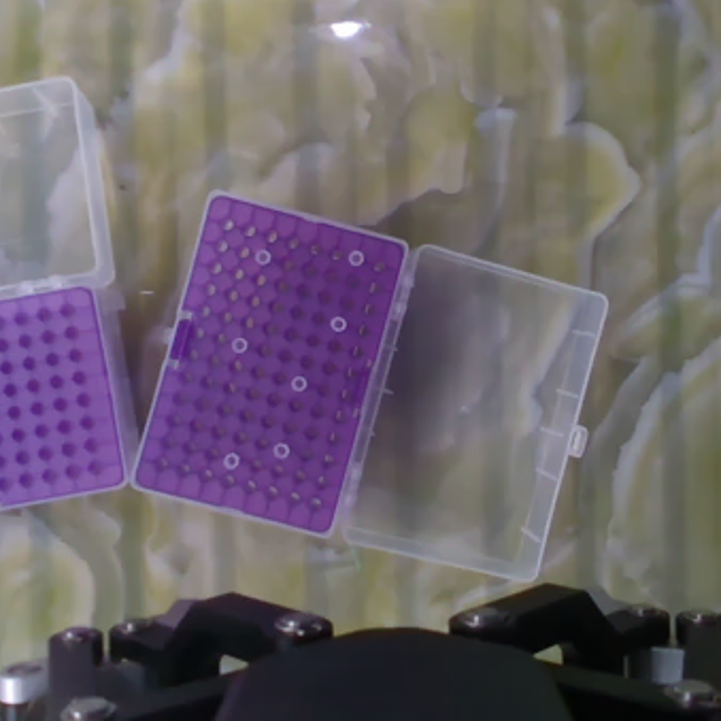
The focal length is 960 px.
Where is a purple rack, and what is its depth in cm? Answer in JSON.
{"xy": [286, 307], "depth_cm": 37.8}
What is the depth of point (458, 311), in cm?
42.3
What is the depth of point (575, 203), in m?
0.43
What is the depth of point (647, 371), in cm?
42.6
